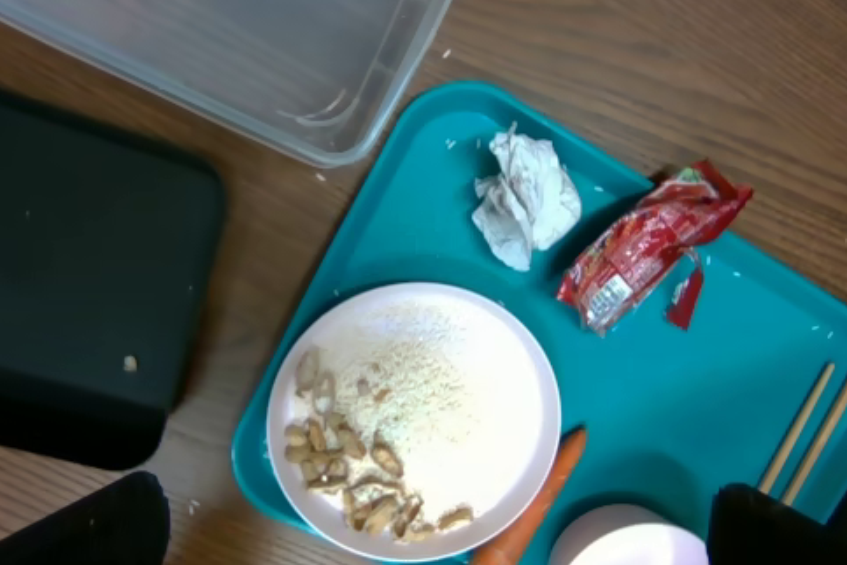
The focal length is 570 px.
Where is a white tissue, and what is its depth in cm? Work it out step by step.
Pixel: (530, 211)
Opposite edges: (482, 230), (557, 159)
Apparent size = √((557 - 482)² + (230 - 159)²) = 103 px
Actual size ≈ 5.9 cm
Depth = focal length × actual size / apparent size = 570 × 5.9 / 103 = 32.7 cm
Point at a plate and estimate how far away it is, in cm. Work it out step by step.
Pixel: (441, 316)
Opposite edges: (267, 421), (560, 421)
Apparent size = 560 - 267 = 293 px
Actual size ≈ 18.6 cm
Depth = focal length × actual size / apparent size = 570 × 18.6 / 293 = 36.2 cm
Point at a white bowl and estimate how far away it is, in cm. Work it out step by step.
Pixel: (514, 357)
Opposite edges: (310, 525), (515, 320)
Apparent size = √((515 - 310)² + (525 - 320)²) = 290 px
Actual size ≈ 18.4 cm
Depth = focal length × actual size / apparent size = 570 × 18.4 / 290 = 36.2 cm
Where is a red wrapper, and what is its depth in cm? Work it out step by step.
Pixel: (681, 216)
Opposite edges: (608, 329), (711, 168)
Apparent size = √((711 - 608)² + (329 - 168)²) = 191 px
Actual size ≈ 11.7 cm
Depth = focal length × actual size / apparent size = 570 × 11.7 / 191 = 34.9 cm
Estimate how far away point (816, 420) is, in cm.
41.9
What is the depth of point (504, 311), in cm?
35.2
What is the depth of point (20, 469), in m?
0.353
